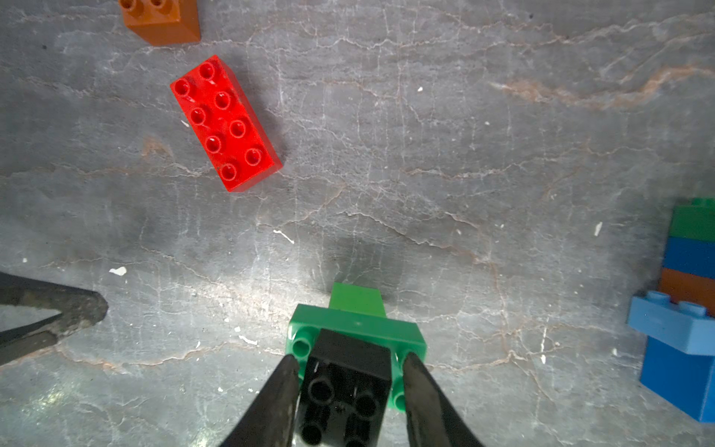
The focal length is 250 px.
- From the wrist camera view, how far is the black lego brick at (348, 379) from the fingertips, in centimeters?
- approx. 0.6 centimeters
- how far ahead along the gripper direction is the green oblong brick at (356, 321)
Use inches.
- approx. 0.9 inches
